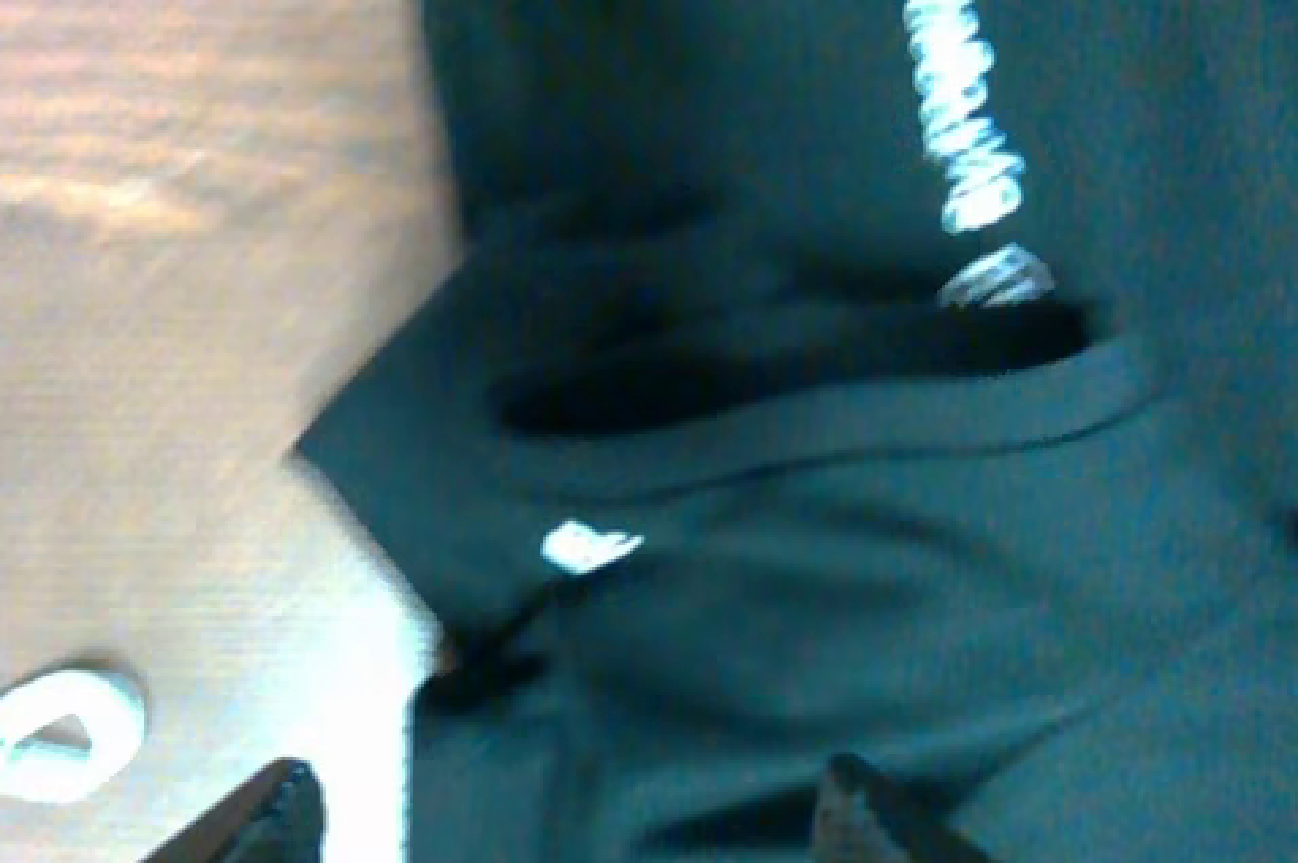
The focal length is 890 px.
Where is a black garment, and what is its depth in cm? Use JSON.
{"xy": [962, 584], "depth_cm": 20.4}
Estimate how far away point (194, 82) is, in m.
0.224
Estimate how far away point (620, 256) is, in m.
0.216
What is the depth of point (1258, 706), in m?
0.219
